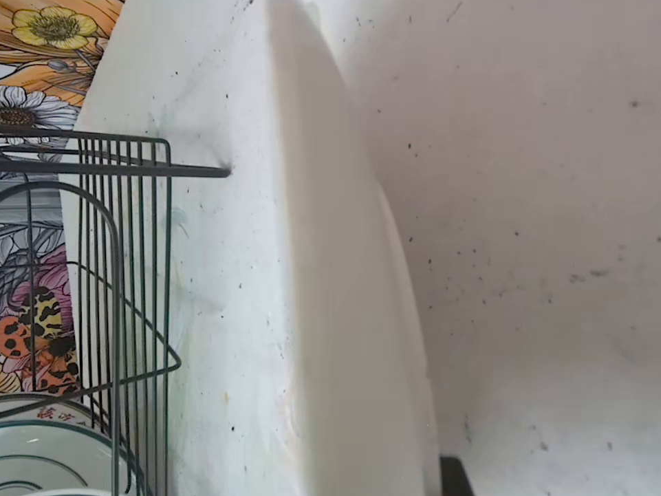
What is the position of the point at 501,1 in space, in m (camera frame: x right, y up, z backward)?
(0.049, 0.066, -0.123)

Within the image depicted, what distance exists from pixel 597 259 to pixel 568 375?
0.101 feet

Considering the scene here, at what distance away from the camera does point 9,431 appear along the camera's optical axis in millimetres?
388

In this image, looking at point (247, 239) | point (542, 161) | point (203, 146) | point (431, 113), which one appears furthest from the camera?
point (203, 146)

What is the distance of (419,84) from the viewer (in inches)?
5.97

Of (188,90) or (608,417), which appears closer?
(608,417)

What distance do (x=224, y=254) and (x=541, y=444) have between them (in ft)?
0.681

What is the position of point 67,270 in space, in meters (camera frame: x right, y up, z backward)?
(-0.343, -0.025, -0.700)

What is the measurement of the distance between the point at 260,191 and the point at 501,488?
6.62 inches

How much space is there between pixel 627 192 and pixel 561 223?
0.060 feet

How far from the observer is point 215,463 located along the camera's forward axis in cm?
31.7

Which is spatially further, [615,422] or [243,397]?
[243,397]

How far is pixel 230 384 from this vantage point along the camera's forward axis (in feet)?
0.952

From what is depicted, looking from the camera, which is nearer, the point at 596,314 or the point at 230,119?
the point at 596,314

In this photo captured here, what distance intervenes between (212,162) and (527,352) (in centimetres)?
22.2

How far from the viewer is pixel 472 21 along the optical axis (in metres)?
0.131

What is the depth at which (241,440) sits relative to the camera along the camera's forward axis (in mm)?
284

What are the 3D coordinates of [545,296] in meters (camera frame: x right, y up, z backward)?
(0.059, -0.013, -0.119)

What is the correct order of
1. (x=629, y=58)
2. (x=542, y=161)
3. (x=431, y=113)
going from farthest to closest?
(x=431, y=113)
(x=542, y=161)
(x=629, y=58)

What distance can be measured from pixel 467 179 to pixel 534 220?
26 millimetres

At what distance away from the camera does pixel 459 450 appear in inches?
5.87

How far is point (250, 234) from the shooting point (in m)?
0.260

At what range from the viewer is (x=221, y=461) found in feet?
1.014
